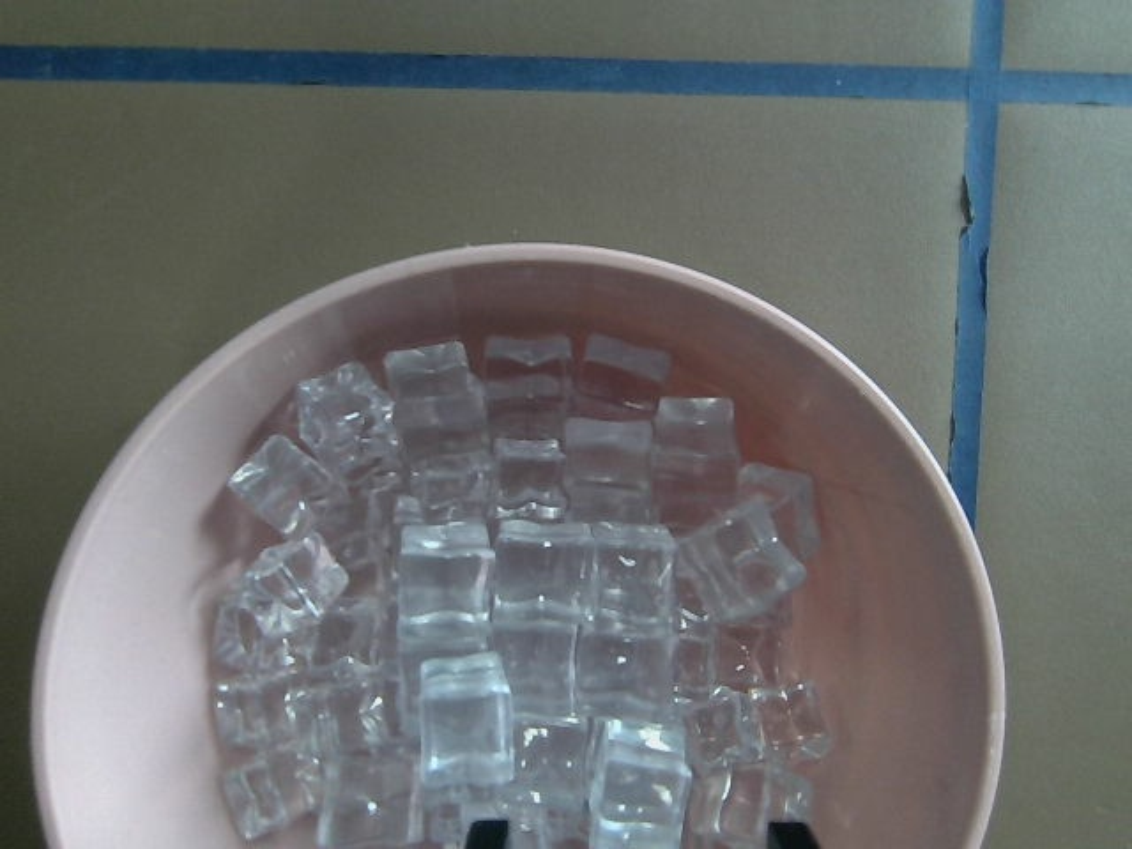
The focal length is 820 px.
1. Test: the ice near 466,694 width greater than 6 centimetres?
No
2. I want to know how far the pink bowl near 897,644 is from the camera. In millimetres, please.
203
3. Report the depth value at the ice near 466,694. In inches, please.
8.2
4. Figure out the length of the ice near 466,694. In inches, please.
1.3
